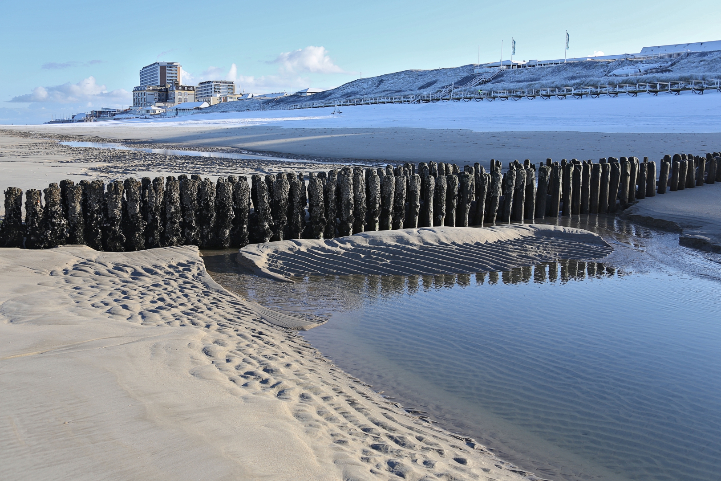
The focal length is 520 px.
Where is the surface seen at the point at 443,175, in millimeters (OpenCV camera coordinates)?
(1370, -1069, 8555)

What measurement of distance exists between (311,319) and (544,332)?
2.07m

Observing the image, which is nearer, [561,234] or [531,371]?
[531,371]

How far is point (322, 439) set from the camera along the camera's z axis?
7.97ft

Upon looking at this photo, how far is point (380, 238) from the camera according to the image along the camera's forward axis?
22.6 feet

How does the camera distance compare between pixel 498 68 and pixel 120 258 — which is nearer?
pixel 120 258

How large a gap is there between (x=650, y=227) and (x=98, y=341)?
9116 millimetres

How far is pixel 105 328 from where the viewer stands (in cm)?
363

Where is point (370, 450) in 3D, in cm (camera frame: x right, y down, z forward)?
(4, 98, 243)

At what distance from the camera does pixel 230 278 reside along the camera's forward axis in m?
6.01

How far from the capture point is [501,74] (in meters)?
71.4

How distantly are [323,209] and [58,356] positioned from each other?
4919 mm

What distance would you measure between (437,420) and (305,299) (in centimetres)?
248

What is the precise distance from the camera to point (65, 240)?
6.51 m

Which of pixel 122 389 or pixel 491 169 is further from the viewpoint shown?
pixel 491 169

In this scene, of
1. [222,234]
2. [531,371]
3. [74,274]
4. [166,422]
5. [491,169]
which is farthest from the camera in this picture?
[491,169]

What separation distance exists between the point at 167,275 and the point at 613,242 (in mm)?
6599

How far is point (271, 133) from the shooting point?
28.7 m

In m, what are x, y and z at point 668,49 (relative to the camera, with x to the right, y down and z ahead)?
(45.83, -28.36, 77.06)

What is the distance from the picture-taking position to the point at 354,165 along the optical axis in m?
16.2

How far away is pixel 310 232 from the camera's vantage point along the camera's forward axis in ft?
25.2

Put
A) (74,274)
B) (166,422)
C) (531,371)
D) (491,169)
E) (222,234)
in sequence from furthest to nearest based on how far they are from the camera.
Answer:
1. (491,169)
2. (222,234)
3. (74,274)
4. (531,371)
5. (166,422)

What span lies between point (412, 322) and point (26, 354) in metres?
2.99
